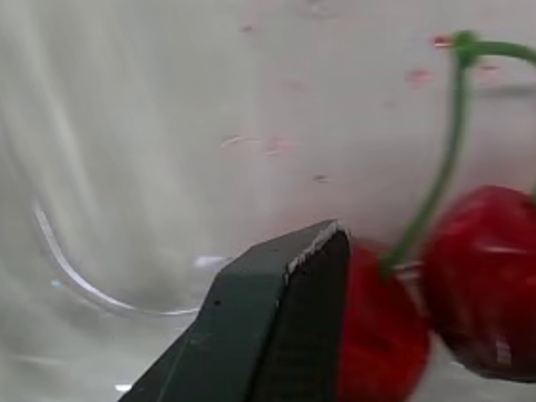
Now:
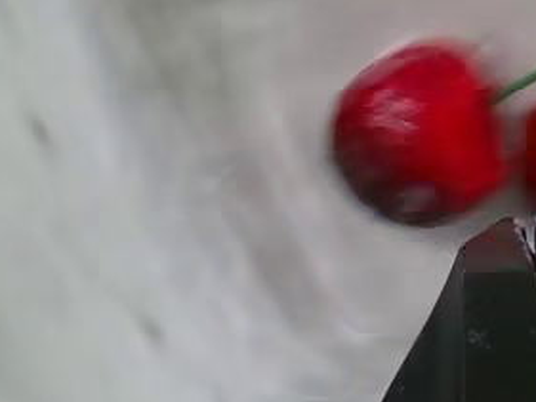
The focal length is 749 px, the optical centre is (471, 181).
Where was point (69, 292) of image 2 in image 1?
out of view
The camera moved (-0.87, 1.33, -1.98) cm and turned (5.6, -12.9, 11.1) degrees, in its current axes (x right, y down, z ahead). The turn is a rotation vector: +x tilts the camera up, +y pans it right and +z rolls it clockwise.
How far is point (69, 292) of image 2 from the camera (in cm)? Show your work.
Same point in image 1: out of view, so can't triangulate
Depth by eye ≈ 15.4 cm
